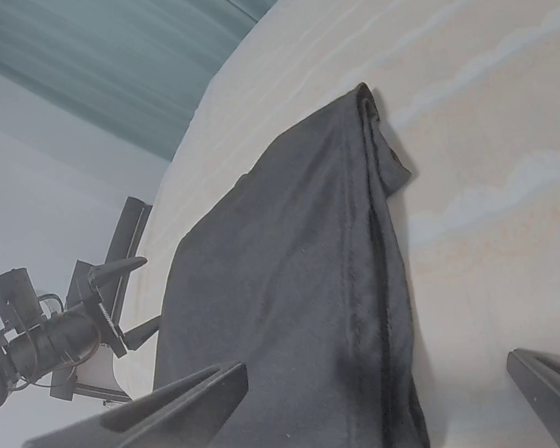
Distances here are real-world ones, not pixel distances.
Q1. Estimate the distance that separates point <249, 34> and point <556, 155>. Round it.
A1. ~143 centimetres

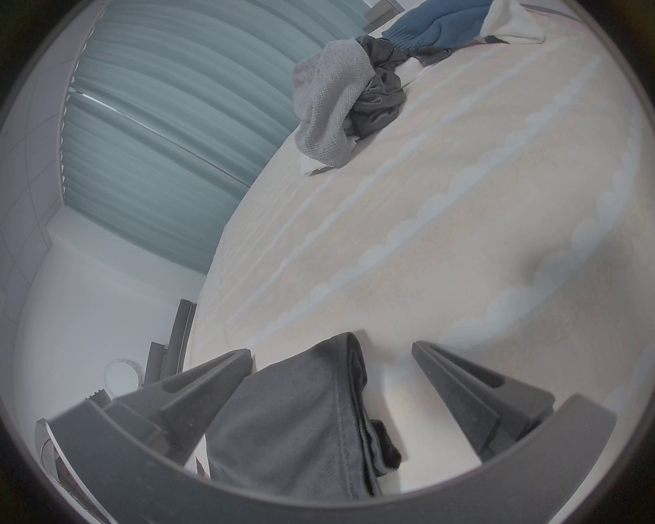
Q2. Estimate the distance that separates point <193, 146> and point <186, 264>. Round it.
A2. ~163 centimetres

